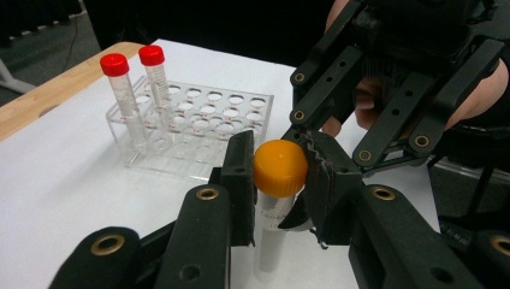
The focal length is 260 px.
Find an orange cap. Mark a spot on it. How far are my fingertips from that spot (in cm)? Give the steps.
Where the fingertips would meet: pixel (277, 162), depth ~ 11.4 cm
Orange cap: pixel (280, 165), depth ~ 8.7 cm
Forward = object depth - fingertip depth = 8.7 - 11.4 = -2.7 cm
Right of the fingertips ~ -0.1 cm
Down from the fingertips ~ -0.1 cm
Straight-line distance = sqrt(forward**2 + right**2 + down**2) = sqrt((-2.7)**2 + (-0.1)**2 + (-0.1)**2) = 2.7 cm
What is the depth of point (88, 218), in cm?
24.9
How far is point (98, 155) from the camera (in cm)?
30.6
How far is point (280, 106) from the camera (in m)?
0.392
